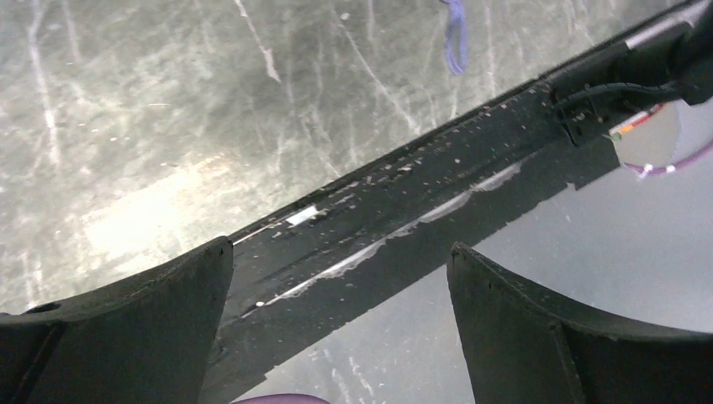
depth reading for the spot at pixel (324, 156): 34.4cm
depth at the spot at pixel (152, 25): 30.9cm
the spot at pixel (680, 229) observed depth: 43.3cm
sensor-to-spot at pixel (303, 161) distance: 34.0cm
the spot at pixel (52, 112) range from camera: 29.6cm
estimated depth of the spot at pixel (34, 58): 29.2cm
